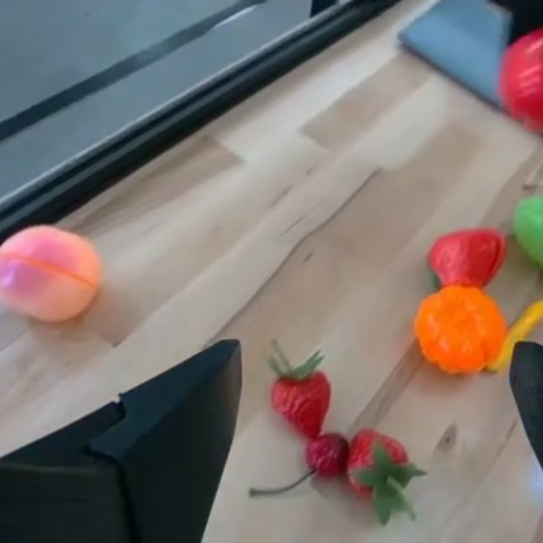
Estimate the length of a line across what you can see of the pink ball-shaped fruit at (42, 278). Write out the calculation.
Real size ≈ 4.9 cm
Opposite edges: (29, 316), (60, 229)
Size in the image = √((60 − 29)² + (316 − 229)²) = 92 px
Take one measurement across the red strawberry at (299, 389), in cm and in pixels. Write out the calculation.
Real size ≈ 3.2 cm
Opposite edges: (270, 391), (330, 387)
Size in the image = √((330 − 270)² + (391 − 387)²) = 60 px
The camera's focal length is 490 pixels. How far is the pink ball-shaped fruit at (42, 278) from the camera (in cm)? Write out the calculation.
Distance = focal length × real size / size in the image = 490 × 4.9 / 92 = 26.1 cm
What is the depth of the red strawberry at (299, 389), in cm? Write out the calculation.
Distance = focal length × real size / size in the image = 490 × 3.2 / 60 = 26.1 cm
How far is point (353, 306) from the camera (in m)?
0.32
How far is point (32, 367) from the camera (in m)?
0.27
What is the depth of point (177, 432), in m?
0.07
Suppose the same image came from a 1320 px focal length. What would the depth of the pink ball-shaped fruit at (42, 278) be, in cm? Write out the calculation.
Distance = focal length × real size / size in the image = 1320 × 4.9 / 92 = 70.3 cm
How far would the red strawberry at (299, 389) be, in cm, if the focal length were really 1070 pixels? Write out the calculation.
Distance = focal length × real size / size in the image = 1070 × 3.2 / 60 = 57.1 cm
